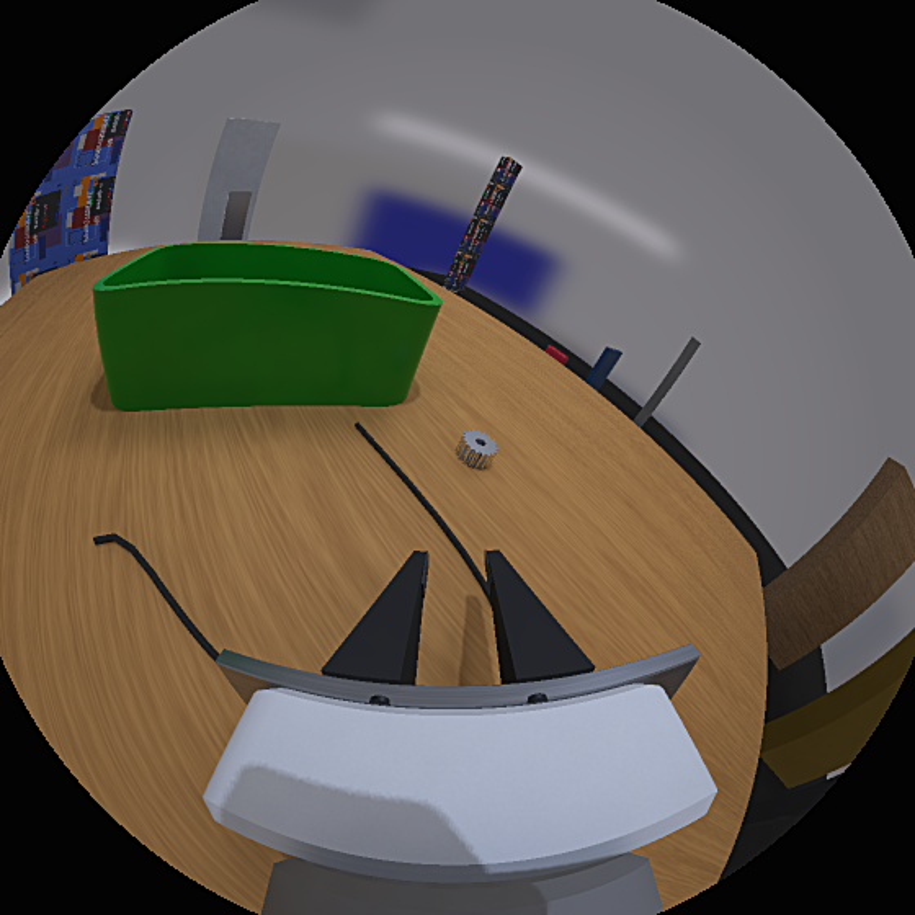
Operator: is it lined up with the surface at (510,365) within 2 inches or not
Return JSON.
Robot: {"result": false}
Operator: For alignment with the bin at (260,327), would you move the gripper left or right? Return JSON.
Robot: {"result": "left"}
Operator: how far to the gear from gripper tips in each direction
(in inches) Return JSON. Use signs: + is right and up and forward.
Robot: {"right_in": 0.6, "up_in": 0.9, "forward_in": 3.7}
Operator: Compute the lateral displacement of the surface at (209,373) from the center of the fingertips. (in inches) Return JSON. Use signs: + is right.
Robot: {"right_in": -6.2}
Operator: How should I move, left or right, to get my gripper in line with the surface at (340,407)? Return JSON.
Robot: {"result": "left"}
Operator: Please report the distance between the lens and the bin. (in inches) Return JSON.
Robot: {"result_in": 5.9}
